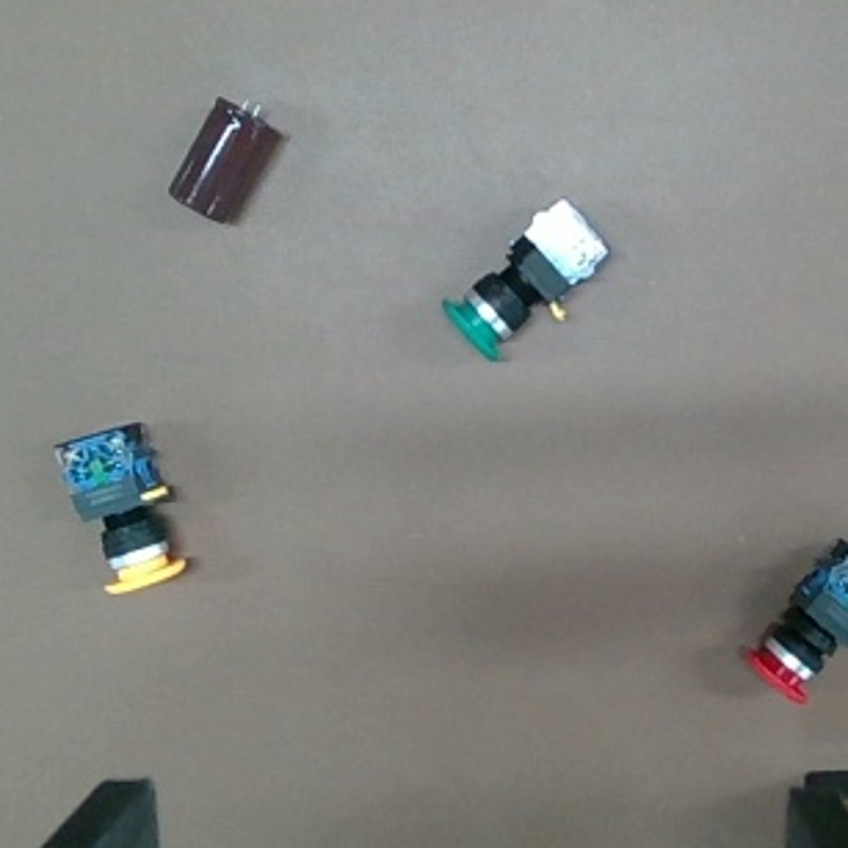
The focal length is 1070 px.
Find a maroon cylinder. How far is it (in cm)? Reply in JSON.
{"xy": [233, 147], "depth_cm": 48.7}
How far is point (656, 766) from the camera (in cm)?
55.9
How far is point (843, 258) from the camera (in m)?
0.517
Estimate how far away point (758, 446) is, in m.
0.532
